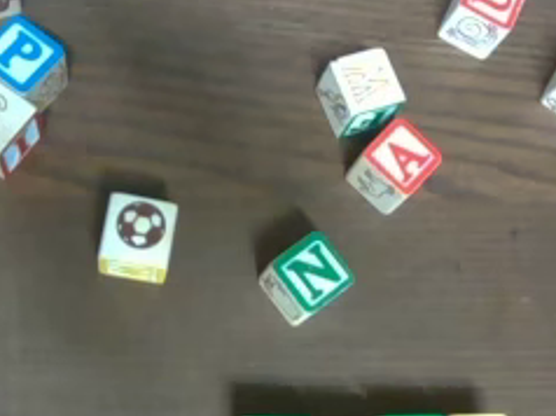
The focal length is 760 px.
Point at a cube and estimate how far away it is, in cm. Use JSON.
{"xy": [400, 160], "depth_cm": 35.7}
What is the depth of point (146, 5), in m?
0.390
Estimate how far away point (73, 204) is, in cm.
35.8
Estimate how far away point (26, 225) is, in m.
0.352
